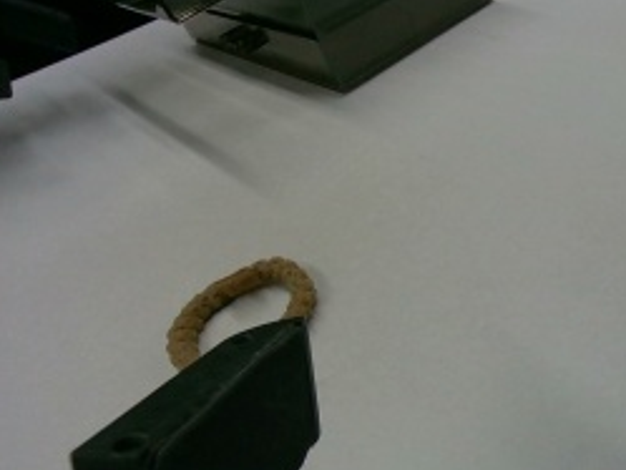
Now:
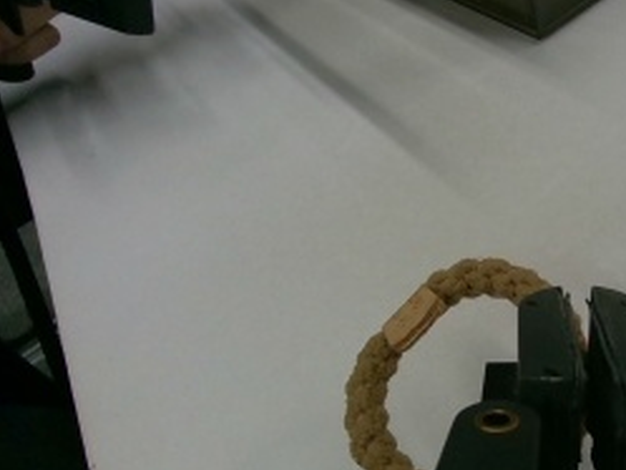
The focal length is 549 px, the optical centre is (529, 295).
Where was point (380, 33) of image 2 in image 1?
[226, 101]
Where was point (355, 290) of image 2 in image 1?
[174, 270]
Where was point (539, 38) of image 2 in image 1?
[344, 93]
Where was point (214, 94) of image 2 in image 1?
[80, 155]
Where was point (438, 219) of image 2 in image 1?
[247, 217]
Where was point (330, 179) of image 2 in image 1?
[168, 202]
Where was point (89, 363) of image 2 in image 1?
out of view
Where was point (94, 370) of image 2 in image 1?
out of view
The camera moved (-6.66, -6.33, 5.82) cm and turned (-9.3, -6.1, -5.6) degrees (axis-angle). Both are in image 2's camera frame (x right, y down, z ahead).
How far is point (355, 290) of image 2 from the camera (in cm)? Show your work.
Same point in image 1: (174, 270)
Lens distortion: small
With the camera's turn undone = (174, 270) rotated by (9.3, 6.1, 5.6) degrees = (252, 153)
Disparity in y = 153 - 290 = -137 px
Pixels from centre = 153 - 295 = -142 px
Depth = (focal length × move down - pixels from centre × move ahead) / disparity = (549 × (-6.33) - (-142) × 5.82) / (-137) = (-3475.17 - (-826.44)) / (-137) = -2648.73 / (-137) = 19.3 cm
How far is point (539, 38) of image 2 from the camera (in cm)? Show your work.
Same point in image 1: (344, 93)
Lens distortion: small
With the camera's turn undone = (344, 93) rotated by (9.3, 6.1, 5.6) degrees = (421, -23)
Disparity in x = 421 - 539 = -118 px
Pixels from centre = 421 - 529 = -108 px
Depth = (focal length × move right - pixels from centre × move ahead) / disparity = (549 × (-6.66) - (-108) × 5.82) / (-118) = (-3656.34 - (-628.56)) / (-118) = -3027.78 / (-118) = 25.7 cm
